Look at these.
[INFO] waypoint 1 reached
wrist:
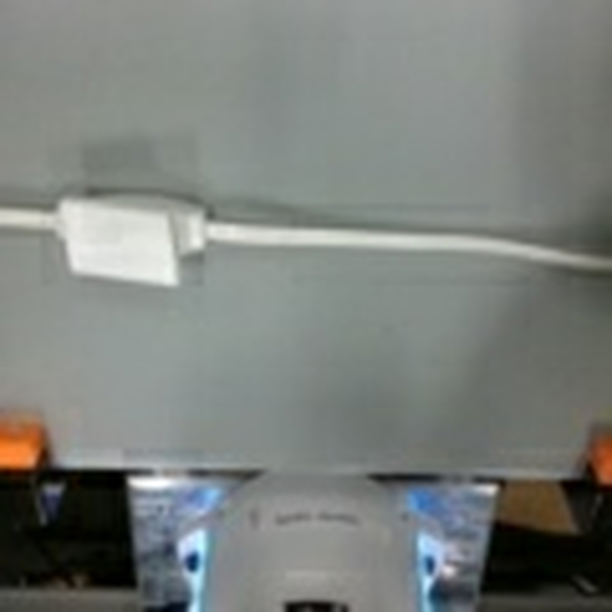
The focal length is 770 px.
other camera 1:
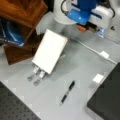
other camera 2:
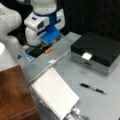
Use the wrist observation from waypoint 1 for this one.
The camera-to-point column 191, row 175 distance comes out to 30.6 centimeters.
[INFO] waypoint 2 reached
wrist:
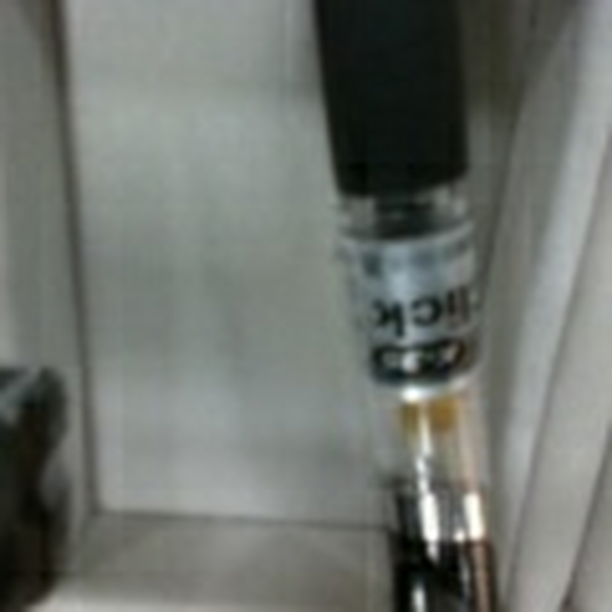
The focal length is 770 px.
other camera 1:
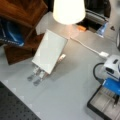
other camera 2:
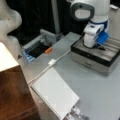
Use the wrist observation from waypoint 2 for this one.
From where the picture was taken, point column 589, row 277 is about 8.1 centimeters away.
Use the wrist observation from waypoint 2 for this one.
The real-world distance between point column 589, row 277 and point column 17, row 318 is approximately 6.1 centimeters.
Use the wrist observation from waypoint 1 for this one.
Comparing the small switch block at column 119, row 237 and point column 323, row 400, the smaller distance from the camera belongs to the small switch block at column 119, row 237.
